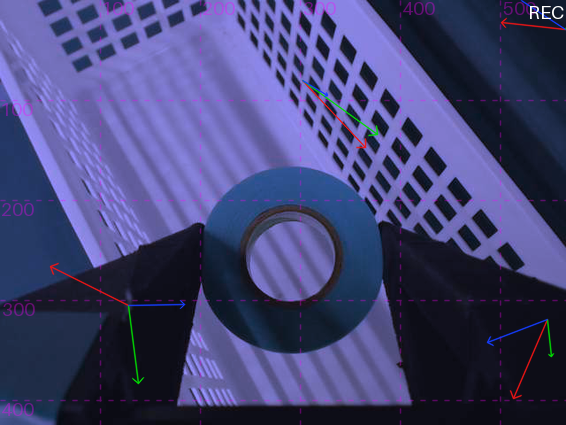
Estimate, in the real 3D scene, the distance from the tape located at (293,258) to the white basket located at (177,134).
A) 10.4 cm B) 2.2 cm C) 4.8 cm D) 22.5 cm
A
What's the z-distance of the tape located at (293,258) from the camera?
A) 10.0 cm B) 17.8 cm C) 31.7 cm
C
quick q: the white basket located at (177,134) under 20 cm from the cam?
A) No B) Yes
A
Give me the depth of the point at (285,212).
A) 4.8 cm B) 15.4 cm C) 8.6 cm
B
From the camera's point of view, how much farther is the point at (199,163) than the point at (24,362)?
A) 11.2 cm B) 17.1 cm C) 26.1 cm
C
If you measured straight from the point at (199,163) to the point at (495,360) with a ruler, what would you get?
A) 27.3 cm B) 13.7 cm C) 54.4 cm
A
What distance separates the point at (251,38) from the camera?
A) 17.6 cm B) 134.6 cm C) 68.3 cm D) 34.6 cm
D
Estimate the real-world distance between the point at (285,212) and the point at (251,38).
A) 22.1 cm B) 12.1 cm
A
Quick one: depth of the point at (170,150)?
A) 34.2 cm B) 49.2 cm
A
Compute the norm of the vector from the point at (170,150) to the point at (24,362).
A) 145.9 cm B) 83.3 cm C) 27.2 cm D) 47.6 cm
C
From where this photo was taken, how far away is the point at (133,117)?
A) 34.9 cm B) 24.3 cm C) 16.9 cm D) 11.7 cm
A
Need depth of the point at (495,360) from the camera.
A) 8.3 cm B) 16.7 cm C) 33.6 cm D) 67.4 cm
A
